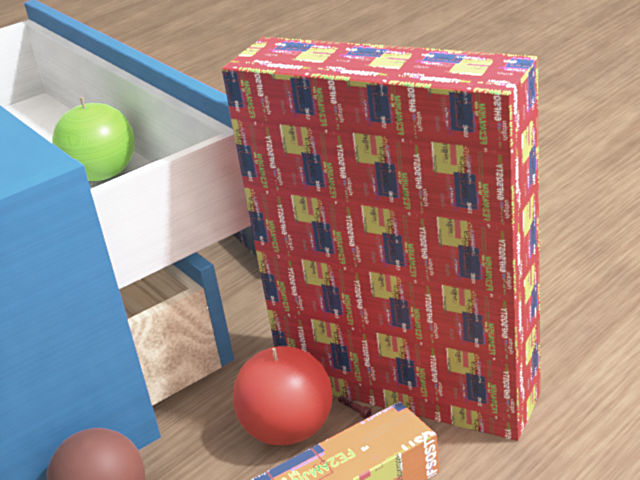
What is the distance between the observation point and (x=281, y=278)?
0.737 meters

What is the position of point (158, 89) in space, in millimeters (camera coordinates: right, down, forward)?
(-132, -123, 817)

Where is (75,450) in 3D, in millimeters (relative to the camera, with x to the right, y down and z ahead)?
(-164, 141, 668)

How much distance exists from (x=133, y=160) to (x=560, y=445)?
0.437 meters

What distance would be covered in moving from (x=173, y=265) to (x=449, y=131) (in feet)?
0.950

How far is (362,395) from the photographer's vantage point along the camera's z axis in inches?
30.09

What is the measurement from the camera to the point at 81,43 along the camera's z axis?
919 millimetres

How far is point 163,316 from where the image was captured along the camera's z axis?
75.1cm

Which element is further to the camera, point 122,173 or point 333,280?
point 122,173

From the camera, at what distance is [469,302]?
0.666 meters

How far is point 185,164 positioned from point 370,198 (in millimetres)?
143

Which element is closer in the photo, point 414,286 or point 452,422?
point 414,286

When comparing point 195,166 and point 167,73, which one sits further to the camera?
point 167,73

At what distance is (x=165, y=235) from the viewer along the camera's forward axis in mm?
725

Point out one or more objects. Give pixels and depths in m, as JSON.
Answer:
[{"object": "box", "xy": [398, 220], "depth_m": 0.656}]

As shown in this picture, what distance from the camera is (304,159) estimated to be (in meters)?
0.666

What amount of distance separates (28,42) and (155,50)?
1.542ft

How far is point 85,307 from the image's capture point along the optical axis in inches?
26.75
